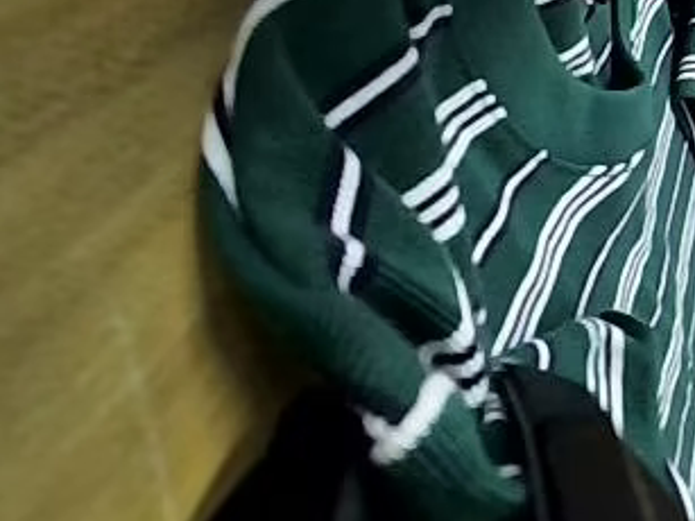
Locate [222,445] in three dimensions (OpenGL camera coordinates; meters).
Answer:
(-0.014, -0.021, -0.079)

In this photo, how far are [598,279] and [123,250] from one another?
10.9 cm

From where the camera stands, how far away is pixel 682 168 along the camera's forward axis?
0.220 metres

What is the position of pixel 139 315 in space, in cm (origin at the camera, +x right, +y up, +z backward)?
(-2.2, -0.6, -7.7)

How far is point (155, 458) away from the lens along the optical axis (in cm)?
7.4

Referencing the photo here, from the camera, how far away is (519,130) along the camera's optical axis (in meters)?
0.128

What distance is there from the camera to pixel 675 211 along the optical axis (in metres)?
0.204

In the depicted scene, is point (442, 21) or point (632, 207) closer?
point (442, 21)

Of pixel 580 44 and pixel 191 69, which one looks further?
pixel 580 44

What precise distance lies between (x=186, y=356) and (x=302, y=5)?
0.150ft

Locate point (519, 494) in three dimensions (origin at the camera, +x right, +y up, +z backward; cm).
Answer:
(1.8, -2.5, -6.8)

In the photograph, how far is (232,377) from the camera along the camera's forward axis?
0.081 meters

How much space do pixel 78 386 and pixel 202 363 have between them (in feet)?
0.044

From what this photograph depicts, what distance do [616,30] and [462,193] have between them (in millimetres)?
102

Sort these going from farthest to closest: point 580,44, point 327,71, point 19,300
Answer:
point 580,44
point 327,71
point 19,300

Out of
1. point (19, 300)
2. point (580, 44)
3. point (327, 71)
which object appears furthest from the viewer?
point (580, 44)

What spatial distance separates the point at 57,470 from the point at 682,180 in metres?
0.209

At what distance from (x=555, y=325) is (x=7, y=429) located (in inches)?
3.93

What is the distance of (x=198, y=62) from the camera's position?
0.086 metres

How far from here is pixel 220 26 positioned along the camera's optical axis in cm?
8.9

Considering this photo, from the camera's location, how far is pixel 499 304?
0.119 metres

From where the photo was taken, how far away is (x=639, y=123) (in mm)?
164

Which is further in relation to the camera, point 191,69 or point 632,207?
point 632,207
